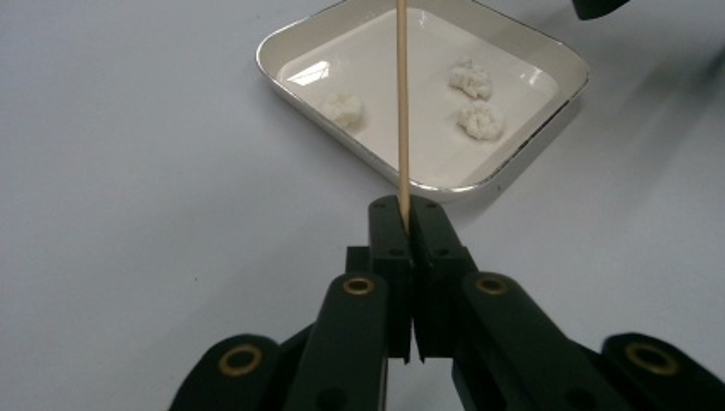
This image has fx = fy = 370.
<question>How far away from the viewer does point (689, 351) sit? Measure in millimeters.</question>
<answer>About 141 mm.</answer>
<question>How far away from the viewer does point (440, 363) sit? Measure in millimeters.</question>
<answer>About 133 mm.</answer>
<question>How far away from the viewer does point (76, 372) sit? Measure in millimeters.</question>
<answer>About 127 mm.</answer>
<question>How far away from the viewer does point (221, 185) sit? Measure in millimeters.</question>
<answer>About 176 mm.</answer>
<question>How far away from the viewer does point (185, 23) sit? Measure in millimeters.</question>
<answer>About 252 mm.</answer>
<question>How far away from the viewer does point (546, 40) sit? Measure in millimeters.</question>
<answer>About 227 mm.</answer>
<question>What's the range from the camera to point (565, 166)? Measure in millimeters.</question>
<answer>Approximately 192 mm.</answer>
